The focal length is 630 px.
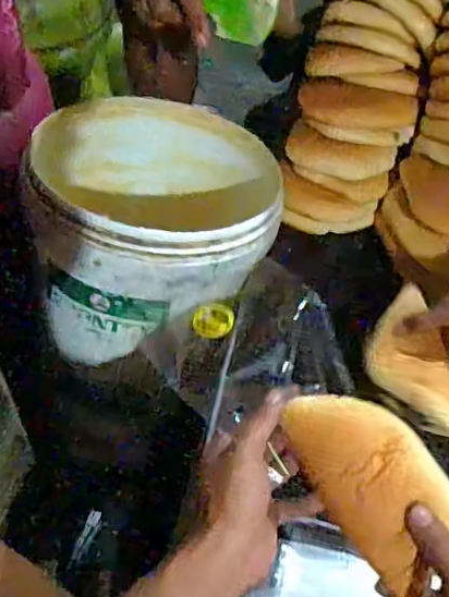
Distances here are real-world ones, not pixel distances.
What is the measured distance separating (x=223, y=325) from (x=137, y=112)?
15.72 inches

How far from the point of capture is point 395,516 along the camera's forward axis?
1.465 ft

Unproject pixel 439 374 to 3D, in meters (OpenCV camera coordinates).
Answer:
(0.205, 0.071, 0.623)

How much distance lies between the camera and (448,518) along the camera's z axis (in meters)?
0.449

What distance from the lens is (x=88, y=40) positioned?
92.0 centimetres

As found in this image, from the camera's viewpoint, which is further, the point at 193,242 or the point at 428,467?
the point at 193,242

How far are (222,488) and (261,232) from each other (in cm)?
33.9

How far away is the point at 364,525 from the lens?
1.478 feet

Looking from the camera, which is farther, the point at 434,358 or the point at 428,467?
the point at 434,358

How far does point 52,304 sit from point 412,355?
409 mm

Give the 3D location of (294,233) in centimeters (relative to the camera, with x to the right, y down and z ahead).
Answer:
(9.2, -8.6, 83.4)

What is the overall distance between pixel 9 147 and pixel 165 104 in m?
0.210

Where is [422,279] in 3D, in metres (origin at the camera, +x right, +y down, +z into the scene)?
(0.232, -0.023, 0.758)

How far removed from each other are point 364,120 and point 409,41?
10.3 centimetres

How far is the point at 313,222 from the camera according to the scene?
766 millimetres

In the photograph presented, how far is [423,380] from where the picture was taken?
0.626 m

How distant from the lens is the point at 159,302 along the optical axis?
69.9 centimetres

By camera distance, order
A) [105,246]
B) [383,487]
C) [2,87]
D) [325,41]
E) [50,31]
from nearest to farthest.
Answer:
[383,487], [105,246], [2,87], [325,41], [50,31]

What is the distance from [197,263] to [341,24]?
0.345 metres

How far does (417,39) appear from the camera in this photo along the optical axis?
74.2 centimetres

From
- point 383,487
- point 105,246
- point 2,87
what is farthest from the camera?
point 2,87

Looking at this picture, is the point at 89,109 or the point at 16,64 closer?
the point at 16,64

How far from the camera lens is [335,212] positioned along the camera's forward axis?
76.7cm
